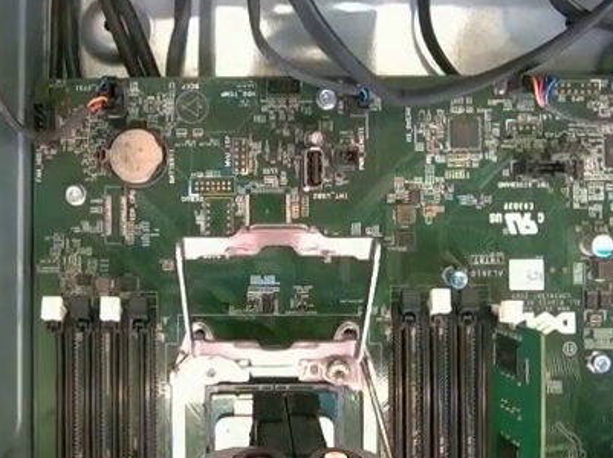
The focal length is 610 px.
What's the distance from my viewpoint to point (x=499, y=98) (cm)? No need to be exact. 23 centimeters
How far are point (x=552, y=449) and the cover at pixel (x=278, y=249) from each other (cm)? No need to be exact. 13 centimeters
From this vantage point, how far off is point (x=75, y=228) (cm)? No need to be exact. 22 centimeters
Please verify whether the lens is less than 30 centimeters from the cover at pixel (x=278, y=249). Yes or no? Yes
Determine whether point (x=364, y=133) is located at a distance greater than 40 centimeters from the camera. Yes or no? No
